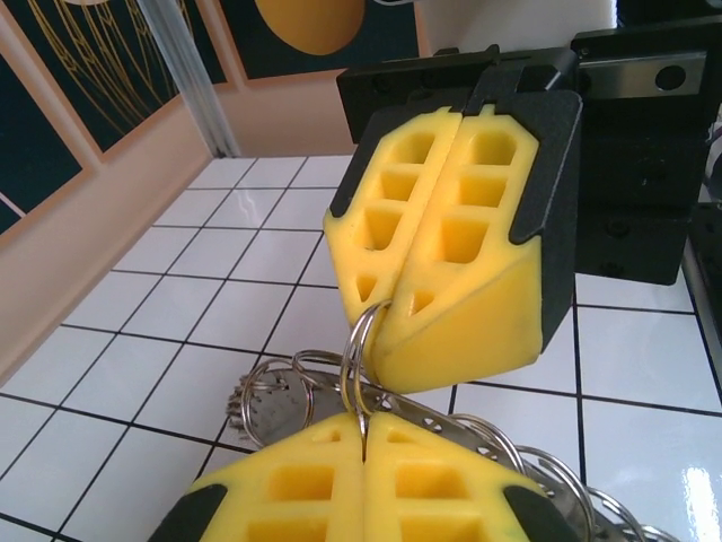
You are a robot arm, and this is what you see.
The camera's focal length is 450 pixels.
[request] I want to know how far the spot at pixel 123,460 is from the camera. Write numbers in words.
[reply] Forty-one centimetres
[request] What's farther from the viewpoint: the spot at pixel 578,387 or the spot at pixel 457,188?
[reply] The spot at pixel 578,387
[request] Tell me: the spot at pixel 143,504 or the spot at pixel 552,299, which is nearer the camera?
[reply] The spot at pixel 552,299
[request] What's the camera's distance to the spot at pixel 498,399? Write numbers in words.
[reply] Thirty-seven centimetres
